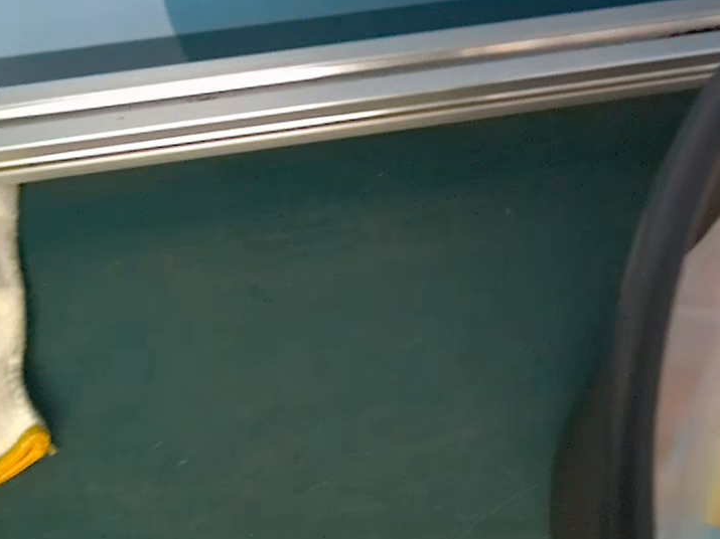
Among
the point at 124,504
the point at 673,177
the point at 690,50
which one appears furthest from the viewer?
the point at 124,504

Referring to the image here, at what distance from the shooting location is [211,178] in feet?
1.396

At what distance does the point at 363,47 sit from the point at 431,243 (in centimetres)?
10.8

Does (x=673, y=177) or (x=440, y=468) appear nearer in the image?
(x=673, y=177)

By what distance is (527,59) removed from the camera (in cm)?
33.5

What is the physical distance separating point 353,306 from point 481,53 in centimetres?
14.3

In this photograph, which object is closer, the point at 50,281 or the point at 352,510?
the point at 352,510

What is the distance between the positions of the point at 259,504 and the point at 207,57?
21.6 cm

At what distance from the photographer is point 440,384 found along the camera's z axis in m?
0.365

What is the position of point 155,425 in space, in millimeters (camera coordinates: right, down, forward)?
(-106, 79, 380)

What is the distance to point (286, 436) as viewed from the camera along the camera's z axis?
1.206 feet

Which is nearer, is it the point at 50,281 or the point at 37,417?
the point at 37,417

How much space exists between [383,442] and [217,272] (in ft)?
0.437

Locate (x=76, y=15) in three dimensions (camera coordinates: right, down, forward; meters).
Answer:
(-0.126, -0.107, 0.346)

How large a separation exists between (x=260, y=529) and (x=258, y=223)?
16.1 centimetres

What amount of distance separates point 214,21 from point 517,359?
0.221 metres

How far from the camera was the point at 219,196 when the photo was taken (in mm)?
421

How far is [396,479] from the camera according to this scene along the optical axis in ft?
1.152

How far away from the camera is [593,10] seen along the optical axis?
332 millimetres

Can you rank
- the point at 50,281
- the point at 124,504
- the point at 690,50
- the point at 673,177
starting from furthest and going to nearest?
the point at 50,281, the point at 124,504, the point at 690,50, the point at 673,177

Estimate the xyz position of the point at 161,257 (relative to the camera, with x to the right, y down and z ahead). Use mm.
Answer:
(-109, -5, 412)

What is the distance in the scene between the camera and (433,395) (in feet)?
1.194

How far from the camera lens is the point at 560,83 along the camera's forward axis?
1.101 feet
